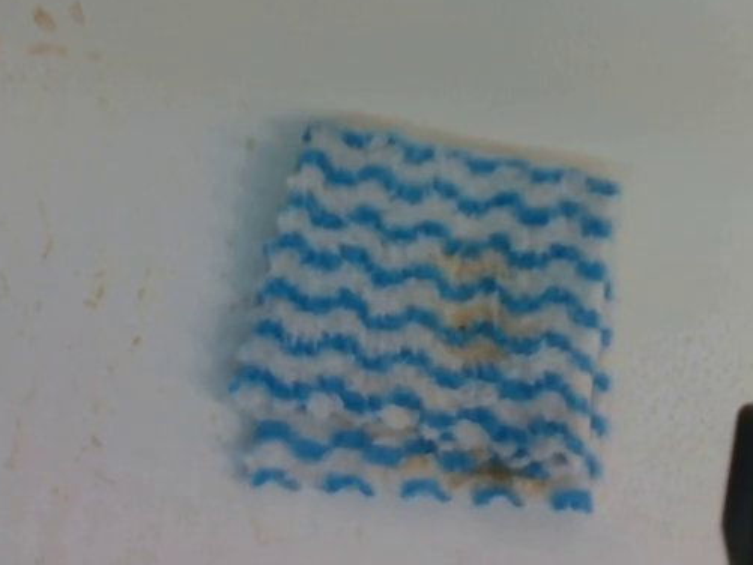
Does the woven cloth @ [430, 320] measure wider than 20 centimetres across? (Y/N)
N
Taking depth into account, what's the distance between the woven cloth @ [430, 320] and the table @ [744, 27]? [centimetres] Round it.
Estimated: 18 centimetres.
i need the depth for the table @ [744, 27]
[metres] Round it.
Depth: 0.35 metres.
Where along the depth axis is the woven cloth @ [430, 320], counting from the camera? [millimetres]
Its depth is about 282 millimetres.
